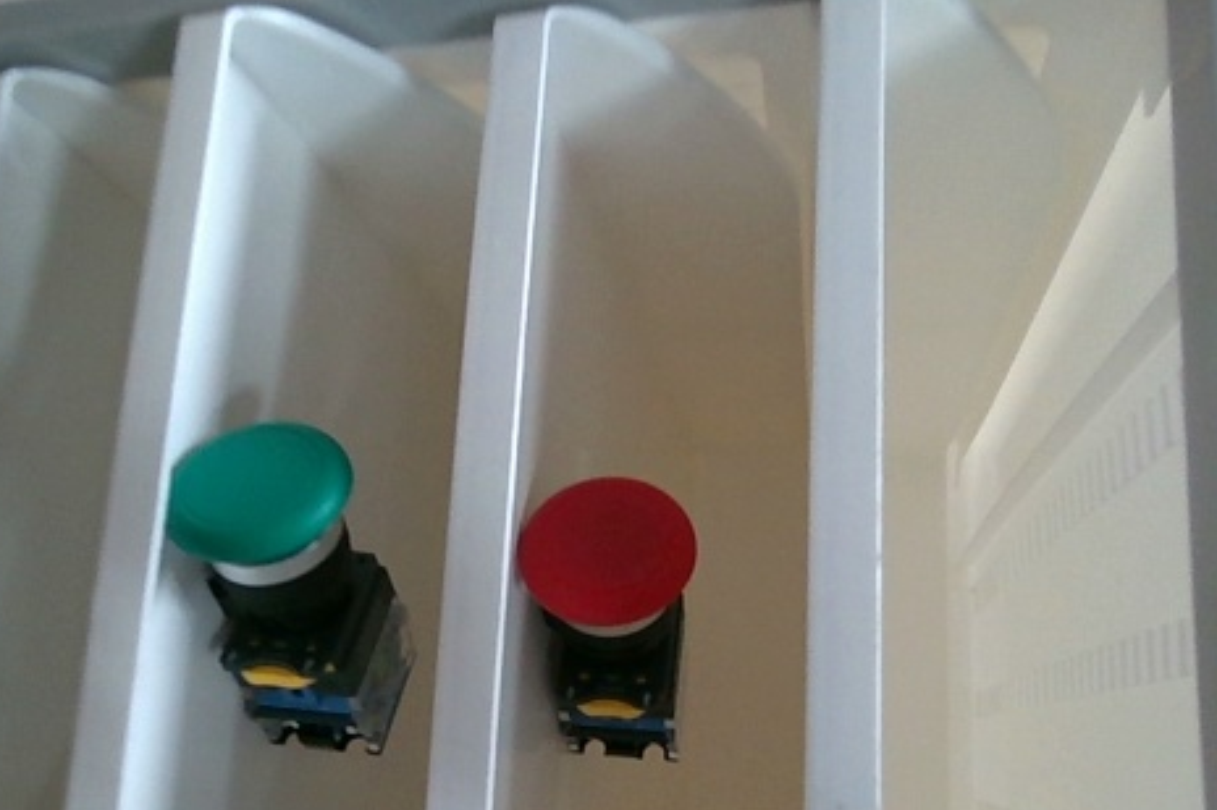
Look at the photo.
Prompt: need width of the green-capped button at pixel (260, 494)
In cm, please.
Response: Probably around 3.5 centimeters.

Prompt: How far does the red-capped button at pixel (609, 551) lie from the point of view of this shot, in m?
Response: Maybe 0.215 meters.

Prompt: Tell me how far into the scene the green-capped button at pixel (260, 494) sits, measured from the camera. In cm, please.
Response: Its depth is about 20.3 centimeters.

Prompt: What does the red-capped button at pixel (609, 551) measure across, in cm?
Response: My estimate is 3.7 centimeters.

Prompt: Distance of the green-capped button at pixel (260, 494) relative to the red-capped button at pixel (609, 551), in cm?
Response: 7.2 centimeters

